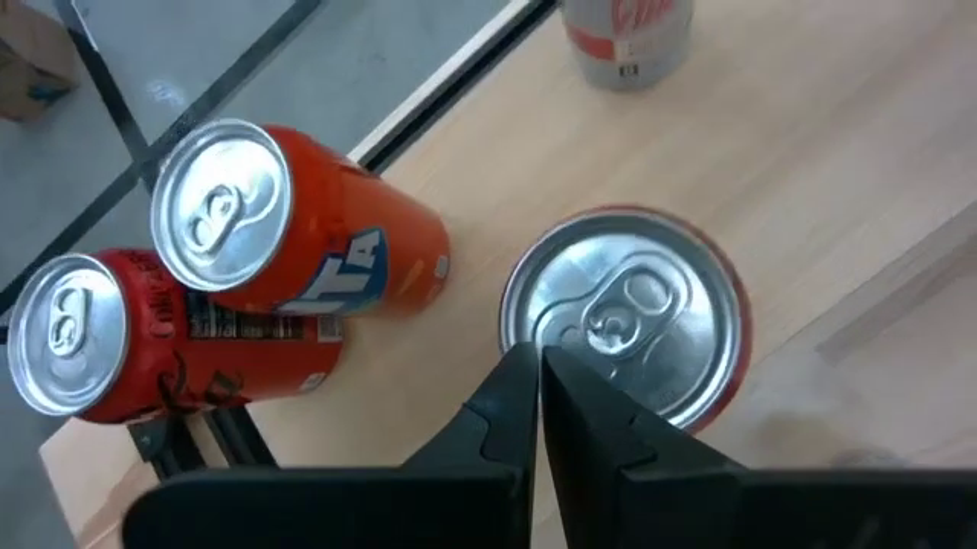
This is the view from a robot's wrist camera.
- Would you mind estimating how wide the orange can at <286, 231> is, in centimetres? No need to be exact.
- 6 cm.
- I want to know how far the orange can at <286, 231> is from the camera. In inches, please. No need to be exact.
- 6 in.
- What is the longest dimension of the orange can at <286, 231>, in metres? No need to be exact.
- 0.12 m.
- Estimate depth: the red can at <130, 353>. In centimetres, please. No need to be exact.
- 16 cm.
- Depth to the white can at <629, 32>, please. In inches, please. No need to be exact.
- 8 in.
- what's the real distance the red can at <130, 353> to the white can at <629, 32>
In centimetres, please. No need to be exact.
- 21 cm.
